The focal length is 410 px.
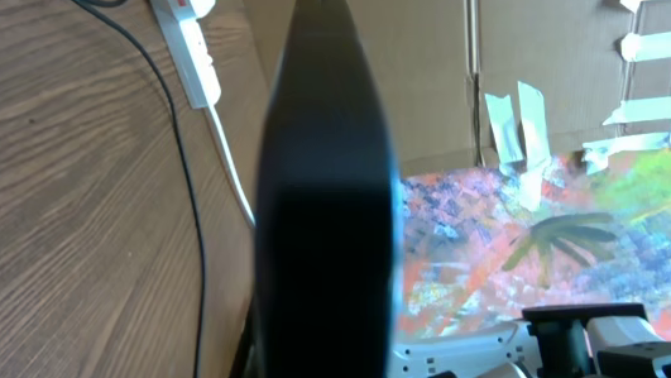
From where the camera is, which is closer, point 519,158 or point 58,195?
point 58,195

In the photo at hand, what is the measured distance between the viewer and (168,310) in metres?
0.38

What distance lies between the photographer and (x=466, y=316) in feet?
3.99

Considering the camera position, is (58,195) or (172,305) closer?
(58,195)

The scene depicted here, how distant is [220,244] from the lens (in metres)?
0.52

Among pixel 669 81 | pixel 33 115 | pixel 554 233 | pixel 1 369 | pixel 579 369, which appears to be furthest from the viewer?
pixel 554 233

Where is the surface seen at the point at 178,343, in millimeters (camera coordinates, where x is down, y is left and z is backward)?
(149, 152, -390)

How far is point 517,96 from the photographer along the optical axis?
896mm

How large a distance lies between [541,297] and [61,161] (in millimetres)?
1250

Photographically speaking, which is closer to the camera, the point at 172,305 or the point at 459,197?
the point at 172,305

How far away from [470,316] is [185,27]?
109.9 centimetres

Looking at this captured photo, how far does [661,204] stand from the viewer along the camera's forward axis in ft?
3.38

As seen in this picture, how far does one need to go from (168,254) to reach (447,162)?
2.385 feet

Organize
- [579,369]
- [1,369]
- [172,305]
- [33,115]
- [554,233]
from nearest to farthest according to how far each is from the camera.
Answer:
[1,369] → [33,115] → [172,305] → [579,369] → [554,233]

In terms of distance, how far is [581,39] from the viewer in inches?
32.97

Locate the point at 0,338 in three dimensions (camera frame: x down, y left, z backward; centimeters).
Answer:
(8.3, 18.5, -21.9)

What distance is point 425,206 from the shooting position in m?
1.03

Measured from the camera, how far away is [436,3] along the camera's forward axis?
81.1 centimetres

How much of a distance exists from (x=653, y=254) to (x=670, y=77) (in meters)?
0.50

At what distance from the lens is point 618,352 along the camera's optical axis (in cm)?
26.9

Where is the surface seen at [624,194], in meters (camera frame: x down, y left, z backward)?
(0.012, -0.708, -1.018)

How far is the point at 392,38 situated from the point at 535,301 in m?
0.86

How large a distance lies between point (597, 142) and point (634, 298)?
553 millimetres
